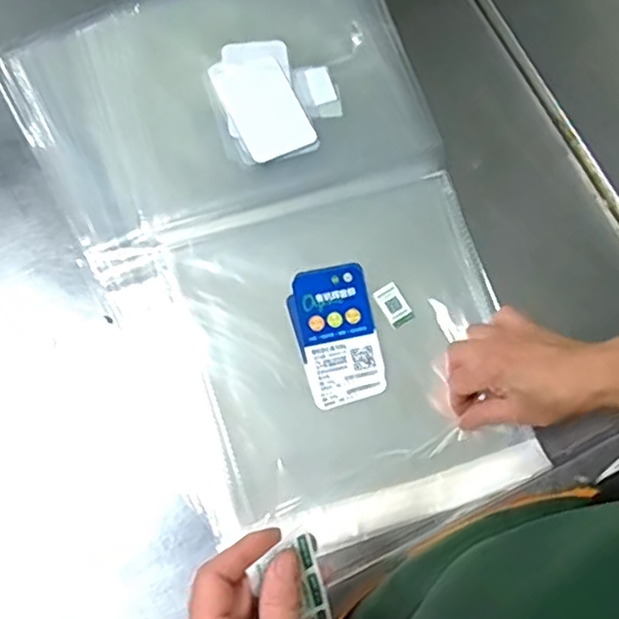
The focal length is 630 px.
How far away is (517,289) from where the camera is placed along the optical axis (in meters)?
0.534

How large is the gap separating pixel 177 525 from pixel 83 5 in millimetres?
497

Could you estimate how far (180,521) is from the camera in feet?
1.586

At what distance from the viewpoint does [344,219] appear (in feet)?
1.785

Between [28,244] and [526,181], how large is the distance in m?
0.444

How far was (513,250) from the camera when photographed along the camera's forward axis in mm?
547

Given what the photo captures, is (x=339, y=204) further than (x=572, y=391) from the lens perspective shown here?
Yes

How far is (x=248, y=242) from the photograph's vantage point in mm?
533

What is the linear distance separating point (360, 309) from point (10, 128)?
1.169ft

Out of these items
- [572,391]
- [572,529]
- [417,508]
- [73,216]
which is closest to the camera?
[572,529]

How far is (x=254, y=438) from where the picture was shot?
1.635 ft

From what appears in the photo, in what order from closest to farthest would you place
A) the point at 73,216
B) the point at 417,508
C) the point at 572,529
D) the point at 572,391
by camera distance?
the point at 572,529 → the point at 572,391 → the point at 417,508 → the point at 73,216

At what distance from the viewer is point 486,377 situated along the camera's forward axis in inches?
18.00

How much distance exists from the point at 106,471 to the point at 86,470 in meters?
0.017

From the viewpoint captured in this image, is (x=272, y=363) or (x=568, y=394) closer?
(x=568, y=394)

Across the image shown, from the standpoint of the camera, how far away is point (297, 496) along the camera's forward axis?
0.488m

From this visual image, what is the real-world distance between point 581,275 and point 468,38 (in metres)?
0.257

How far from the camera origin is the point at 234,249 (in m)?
0.530

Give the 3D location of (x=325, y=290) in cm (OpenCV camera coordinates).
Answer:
(1.3, -1.6, 53.1)

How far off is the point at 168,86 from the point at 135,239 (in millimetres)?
151

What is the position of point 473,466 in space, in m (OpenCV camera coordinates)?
(0.130, 0.124, 0.496)

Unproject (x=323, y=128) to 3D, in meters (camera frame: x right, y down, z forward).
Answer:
(0.013, -0.161, 0.559)
